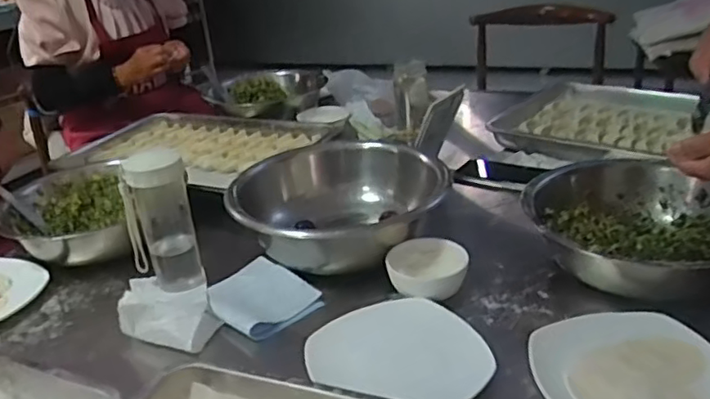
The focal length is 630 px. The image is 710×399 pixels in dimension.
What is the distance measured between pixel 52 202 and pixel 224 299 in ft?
1.466

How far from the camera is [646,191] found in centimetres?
91.1

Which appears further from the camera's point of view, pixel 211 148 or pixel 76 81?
pixel 76 81

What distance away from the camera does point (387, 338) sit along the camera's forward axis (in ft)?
2.329

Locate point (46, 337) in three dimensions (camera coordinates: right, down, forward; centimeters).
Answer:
(-39.6, 17.6, 79.4)

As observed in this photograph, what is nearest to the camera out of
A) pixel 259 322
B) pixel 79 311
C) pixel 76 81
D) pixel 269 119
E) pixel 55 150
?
pixel 259 322

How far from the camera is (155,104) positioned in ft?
5.750

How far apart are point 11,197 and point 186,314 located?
0.475m

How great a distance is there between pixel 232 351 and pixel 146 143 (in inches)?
31.39

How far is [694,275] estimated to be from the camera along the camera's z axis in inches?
26.78

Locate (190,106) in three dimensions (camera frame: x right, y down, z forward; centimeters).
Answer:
(-45.9, -25.9, 174.7)

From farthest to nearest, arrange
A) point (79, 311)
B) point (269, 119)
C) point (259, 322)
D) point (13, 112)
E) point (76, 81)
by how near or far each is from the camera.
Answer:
point (13, 112) → point (76, 81) → point (269, 119) → point (79, 311) → point (259, 322)

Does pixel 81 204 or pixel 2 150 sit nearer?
pixel 81 204

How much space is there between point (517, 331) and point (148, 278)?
0.504m

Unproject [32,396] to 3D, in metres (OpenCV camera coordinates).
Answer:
(-0.345, 0.210, 0.661)

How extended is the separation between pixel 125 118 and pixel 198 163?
638mm

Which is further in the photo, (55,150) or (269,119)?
(55,150)

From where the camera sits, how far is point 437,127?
109.9 centimetres

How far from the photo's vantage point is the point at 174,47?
1.624 metres

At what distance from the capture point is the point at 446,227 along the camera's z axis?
3.594 ft

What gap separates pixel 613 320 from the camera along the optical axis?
697 mm

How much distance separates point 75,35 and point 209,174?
2.172 ft

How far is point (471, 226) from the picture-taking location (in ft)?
3.527
